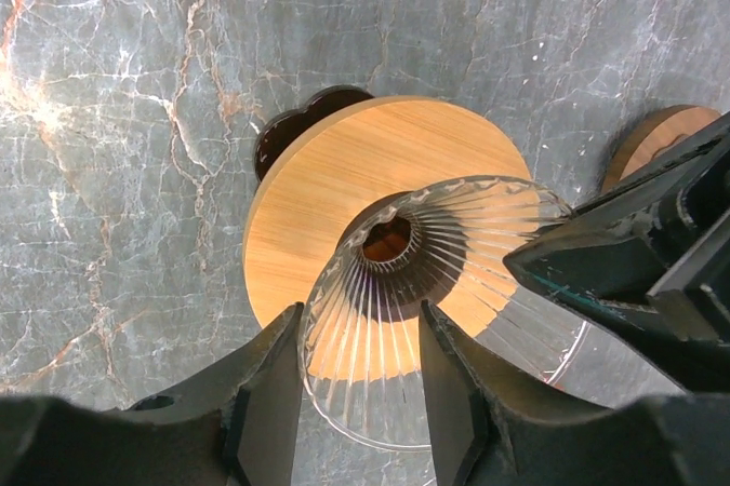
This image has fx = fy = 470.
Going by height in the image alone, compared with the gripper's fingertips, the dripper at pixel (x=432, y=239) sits higher.
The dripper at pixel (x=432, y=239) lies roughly 6.2 centimeters from the fingertips.
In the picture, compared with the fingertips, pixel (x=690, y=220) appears higher.
